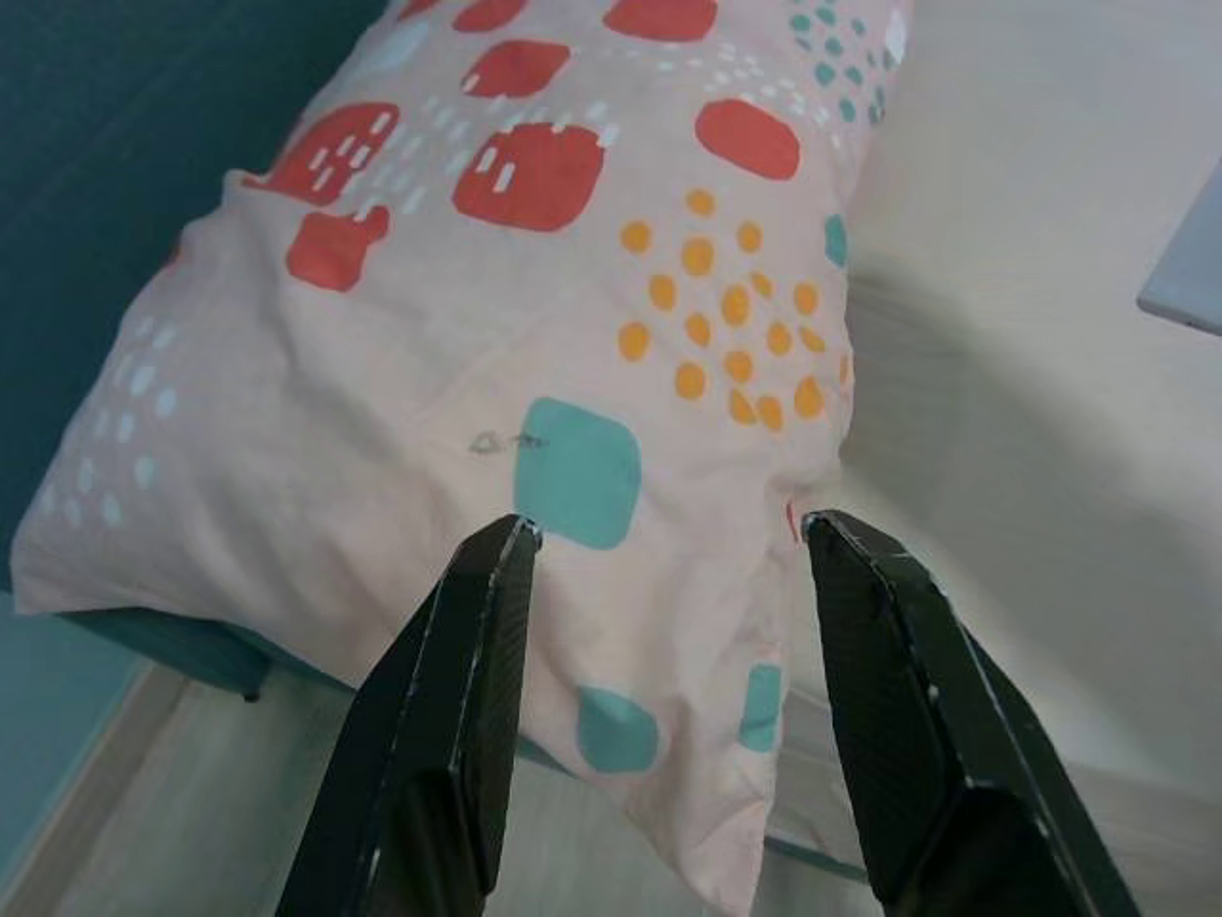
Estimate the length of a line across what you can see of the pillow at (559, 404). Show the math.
Real span ~ 33.5 cm
Edge pixels: (125, 317), (838, 461)
Span in the image = sqrt((838 - 125)**2 + (461 - 317)**2) = 727 px
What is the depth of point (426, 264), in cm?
31.8
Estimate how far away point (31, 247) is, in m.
0.417
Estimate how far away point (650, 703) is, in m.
0.276
